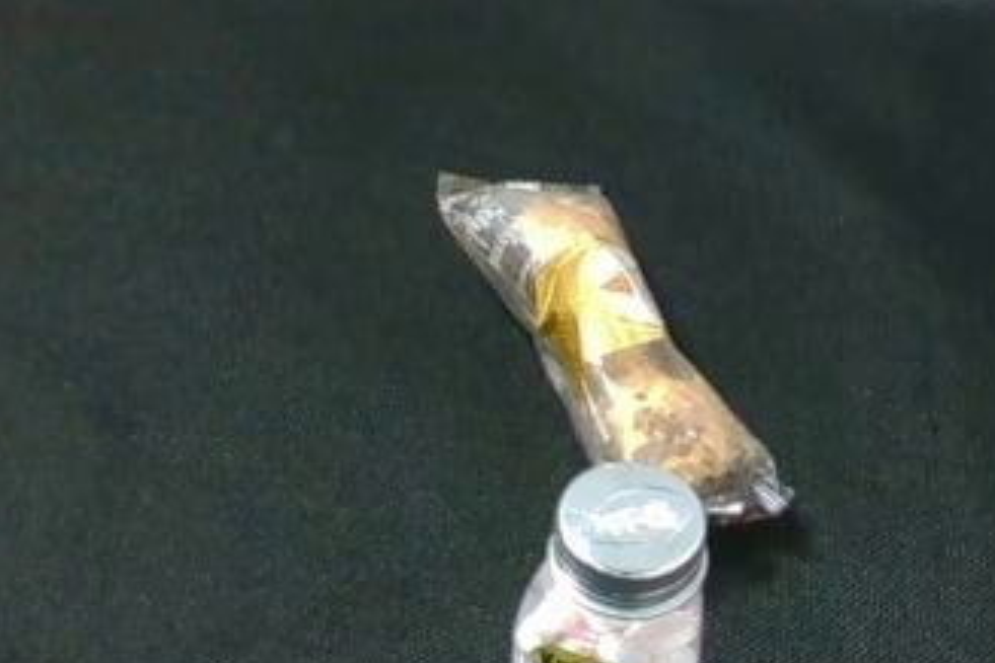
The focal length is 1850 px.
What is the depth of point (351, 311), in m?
0.520
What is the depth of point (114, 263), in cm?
52.2
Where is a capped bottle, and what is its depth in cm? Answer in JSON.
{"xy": [610, 649], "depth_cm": 38.5}
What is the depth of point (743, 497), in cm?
46.9
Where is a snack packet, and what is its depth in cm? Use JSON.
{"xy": [610, 348], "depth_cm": 47.3}
